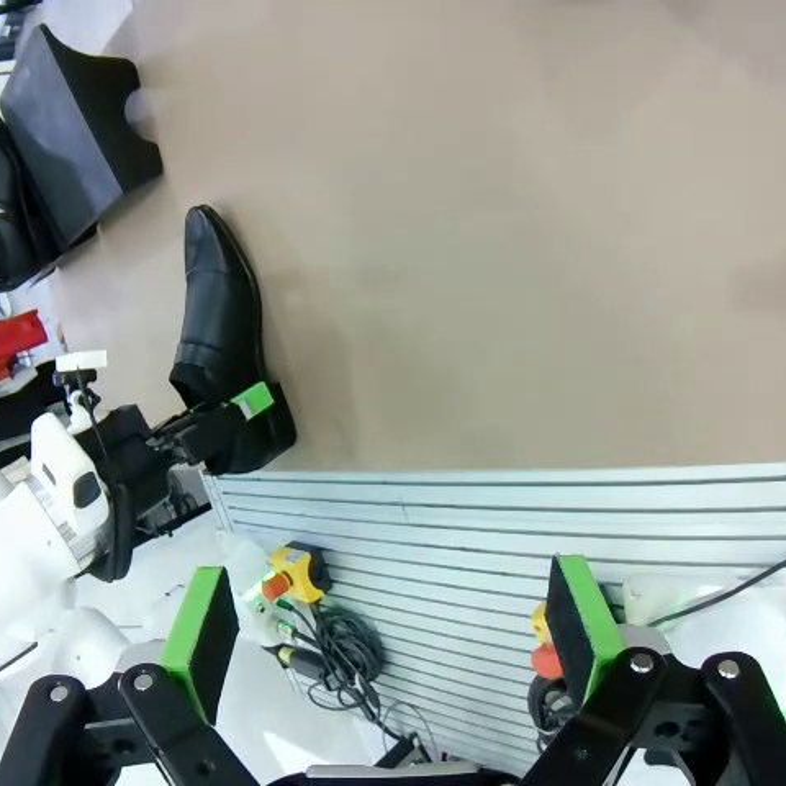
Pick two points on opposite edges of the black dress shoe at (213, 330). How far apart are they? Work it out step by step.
True span ≈ 26.2 cm
Opposite edges: (185, 223), (250, 470)
Span in the image = √((250 − 185)² + (470 − 223)²) = 255 px
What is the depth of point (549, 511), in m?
0.615
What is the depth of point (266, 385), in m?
0.565
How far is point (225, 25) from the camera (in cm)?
47.7
